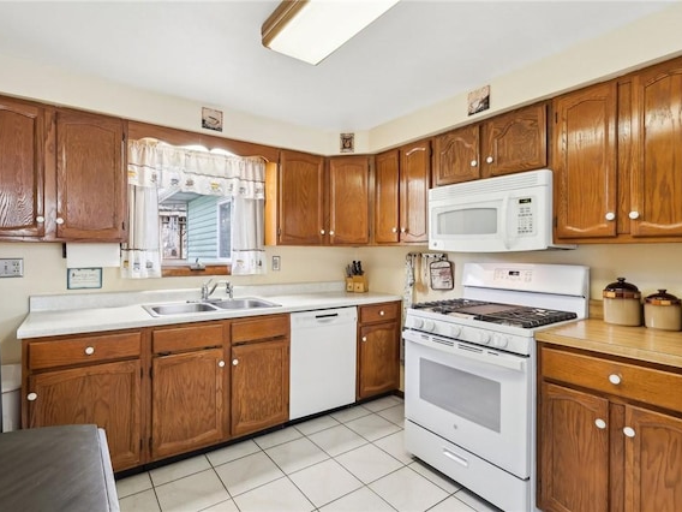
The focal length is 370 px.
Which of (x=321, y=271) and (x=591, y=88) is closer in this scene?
(x=591, y=88)

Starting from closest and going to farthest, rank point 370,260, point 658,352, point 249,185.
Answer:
point 658,352 → point 249,185 → point 370,260

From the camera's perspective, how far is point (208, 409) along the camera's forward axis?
2317 mm

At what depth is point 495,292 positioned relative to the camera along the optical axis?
2.61 metres

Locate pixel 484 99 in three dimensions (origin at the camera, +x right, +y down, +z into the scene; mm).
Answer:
(900, -986, 2364)

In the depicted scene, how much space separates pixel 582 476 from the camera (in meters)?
1.67

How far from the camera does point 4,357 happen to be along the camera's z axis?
218 cm

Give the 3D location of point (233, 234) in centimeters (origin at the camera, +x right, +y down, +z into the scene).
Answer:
(-91, -18, 311)

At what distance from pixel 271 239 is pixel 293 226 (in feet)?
0.71

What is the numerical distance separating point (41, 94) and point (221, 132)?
3.45 feet

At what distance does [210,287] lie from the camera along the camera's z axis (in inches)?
117

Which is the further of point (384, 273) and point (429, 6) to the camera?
point (384, 273)

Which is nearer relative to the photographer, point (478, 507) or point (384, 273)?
point (478, 507)

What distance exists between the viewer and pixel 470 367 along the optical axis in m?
2.02

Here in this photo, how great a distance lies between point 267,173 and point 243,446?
212 cm

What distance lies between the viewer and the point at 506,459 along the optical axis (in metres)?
1.85

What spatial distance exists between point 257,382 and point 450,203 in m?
1.81

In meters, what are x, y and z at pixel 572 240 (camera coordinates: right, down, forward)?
(1.26, -0.08, 2.07)

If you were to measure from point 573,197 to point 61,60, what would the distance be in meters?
2.92

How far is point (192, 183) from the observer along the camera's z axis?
2851 millimetres

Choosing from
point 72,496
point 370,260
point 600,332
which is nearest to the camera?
point 72,496

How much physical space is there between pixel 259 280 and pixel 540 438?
228 cm

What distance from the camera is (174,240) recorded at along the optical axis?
2918mm
